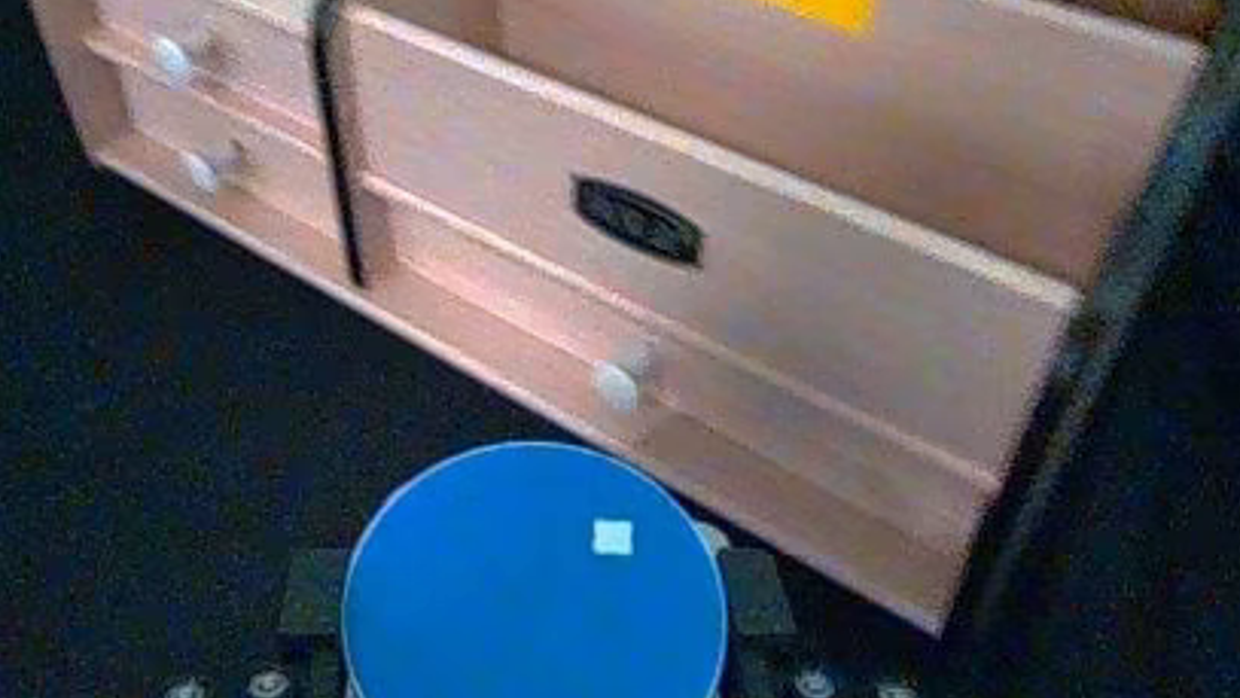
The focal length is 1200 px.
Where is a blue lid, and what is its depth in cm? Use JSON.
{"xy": [534, 608], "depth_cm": 14.2}
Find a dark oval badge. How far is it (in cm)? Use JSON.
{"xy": [616, 211], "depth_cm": 24.6}
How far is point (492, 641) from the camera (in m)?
0.140
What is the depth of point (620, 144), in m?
0.235
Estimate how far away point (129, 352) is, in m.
0.318
